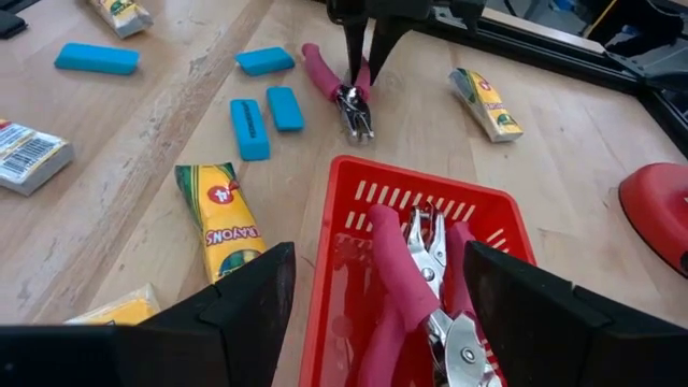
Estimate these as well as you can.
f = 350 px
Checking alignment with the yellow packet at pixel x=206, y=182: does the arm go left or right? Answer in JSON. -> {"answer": "left"}
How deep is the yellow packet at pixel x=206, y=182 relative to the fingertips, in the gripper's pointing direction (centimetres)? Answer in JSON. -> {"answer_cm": 10.1}
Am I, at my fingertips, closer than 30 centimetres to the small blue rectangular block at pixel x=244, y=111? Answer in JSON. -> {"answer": true}
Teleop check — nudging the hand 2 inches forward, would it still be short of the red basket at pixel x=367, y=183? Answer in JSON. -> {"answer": true}
